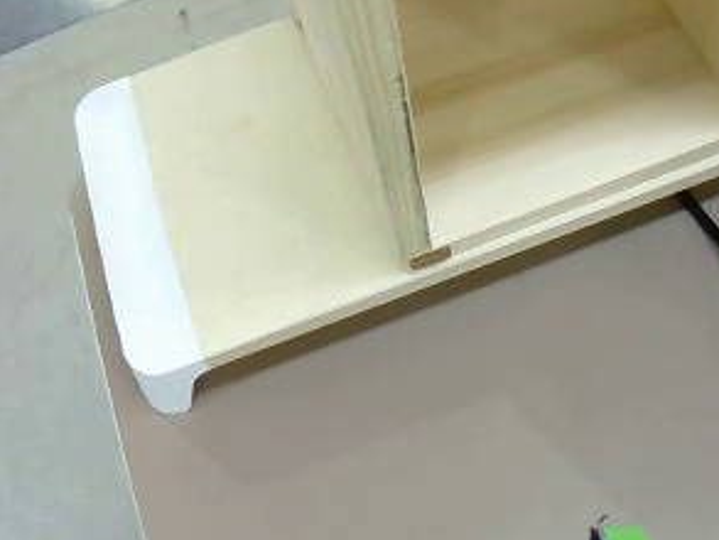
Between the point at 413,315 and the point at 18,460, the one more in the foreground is the point at 413,315.
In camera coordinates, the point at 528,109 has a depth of 45.6 cm.
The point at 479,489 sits 44.6 cm from the camera.
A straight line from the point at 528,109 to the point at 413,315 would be 12.8 cm long.
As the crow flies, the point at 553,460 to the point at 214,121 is 26.5 cm.
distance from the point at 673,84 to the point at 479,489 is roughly 23.9 cm
